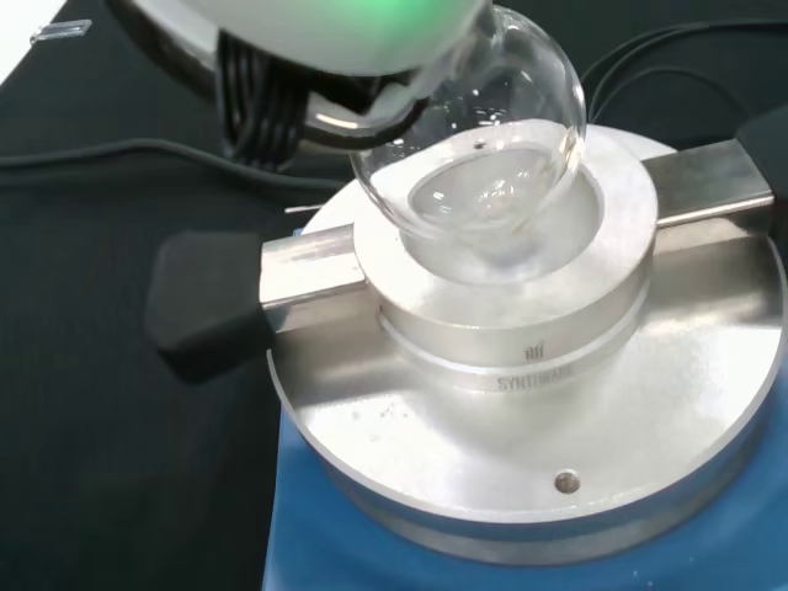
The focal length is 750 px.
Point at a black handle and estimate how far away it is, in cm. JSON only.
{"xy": [206, 320], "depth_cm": 19.1}
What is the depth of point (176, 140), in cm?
44.6
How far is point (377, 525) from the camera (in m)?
0.206
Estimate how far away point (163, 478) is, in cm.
30.0
